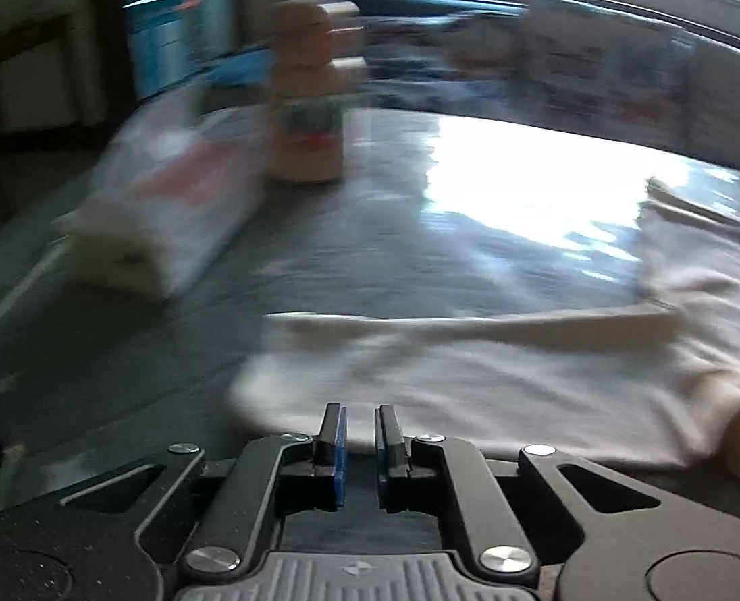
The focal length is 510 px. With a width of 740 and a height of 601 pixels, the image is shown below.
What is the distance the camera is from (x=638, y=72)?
4.889ft

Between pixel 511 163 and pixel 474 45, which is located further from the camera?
pixel 474 45

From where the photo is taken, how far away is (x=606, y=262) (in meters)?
0.338

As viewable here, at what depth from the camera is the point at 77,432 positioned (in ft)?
0.700

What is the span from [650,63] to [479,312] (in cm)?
174.1

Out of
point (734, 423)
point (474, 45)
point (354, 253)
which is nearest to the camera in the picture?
point (734, 423)

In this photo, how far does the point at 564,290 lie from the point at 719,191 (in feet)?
1.089

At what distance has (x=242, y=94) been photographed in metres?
1.234

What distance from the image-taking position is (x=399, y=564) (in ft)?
0.198

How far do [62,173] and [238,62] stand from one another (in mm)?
1428

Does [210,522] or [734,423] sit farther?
[734,423]

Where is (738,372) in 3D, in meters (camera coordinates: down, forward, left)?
(0.042, 0.230, -0.212)

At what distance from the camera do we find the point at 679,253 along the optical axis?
35.1 centimetres

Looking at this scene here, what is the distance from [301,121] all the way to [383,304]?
17.6cm

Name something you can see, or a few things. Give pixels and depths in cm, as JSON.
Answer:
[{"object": "grey quilted table cover", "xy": [425, 253], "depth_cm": 33.9}, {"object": "pale cream garment", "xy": [492, 381], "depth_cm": 24.7}, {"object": "bottle", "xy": [306, 111], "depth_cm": 37.2}, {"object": "plastic packet", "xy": [168, 219], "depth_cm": 27.1}]

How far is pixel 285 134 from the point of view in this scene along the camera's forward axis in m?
0.389

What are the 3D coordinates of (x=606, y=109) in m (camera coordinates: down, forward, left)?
(-0.674, 1.557, -0.840)

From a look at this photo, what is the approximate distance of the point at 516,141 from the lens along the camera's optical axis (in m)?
0.519
